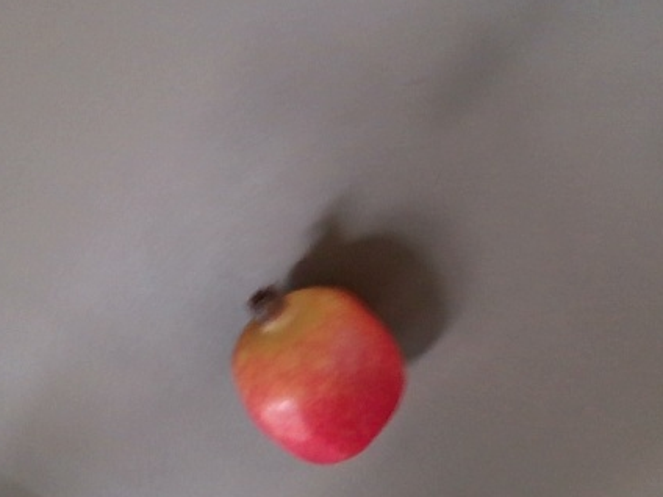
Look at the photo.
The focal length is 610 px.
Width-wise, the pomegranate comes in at eight centimetres.
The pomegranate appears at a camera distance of twenty-four centimetres.
